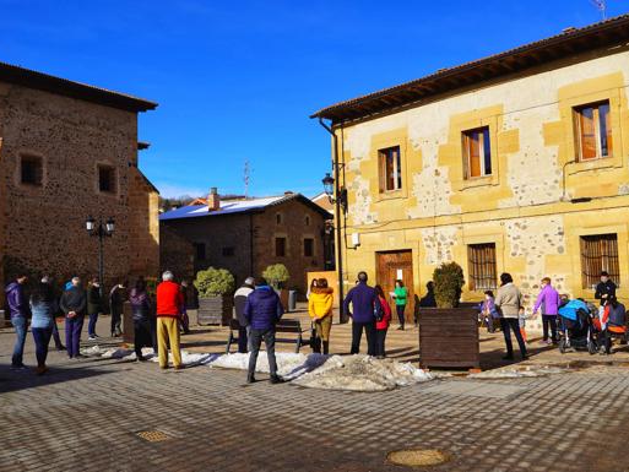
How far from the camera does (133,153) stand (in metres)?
29.0

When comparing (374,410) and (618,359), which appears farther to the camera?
(618,359)

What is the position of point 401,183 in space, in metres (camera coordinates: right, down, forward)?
(2.76, -1.68, 18.50)

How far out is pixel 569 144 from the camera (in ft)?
48.4

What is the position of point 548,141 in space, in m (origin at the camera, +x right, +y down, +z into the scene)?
(6.03, -2.43, 15.15)

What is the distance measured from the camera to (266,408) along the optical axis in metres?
6.95

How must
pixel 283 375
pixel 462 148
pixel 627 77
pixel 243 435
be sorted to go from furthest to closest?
pixel 462 148
pixel 627 77
pixel 283 375
pixel 243 435

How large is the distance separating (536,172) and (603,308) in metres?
5.15

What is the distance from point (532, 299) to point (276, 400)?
398 inches

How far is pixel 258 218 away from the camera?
116 feet

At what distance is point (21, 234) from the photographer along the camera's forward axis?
23.5 metres

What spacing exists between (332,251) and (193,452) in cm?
3655

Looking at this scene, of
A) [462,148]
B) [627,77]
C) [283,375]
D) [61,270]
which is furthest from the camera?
[61,270]

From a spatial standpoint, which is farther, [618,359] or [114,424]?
[618,359]

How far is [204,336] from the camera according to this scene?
15.7 meters

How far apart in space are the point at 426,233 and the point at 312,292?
7638mm

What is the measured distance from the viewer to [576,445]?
5.13 metres

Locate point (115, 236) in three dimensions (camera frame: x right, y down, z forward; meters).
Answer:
(-9.59, 0.00, 27.62)

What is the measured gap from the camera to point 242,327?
1128 centimetres

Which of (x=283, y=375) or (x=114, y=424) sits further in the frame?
(x=283, y=375)

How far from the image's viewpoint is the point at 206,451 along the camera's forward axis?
16.9ft

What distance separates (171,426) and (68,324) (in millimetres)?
6604

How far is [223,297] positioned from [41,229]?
10.4m
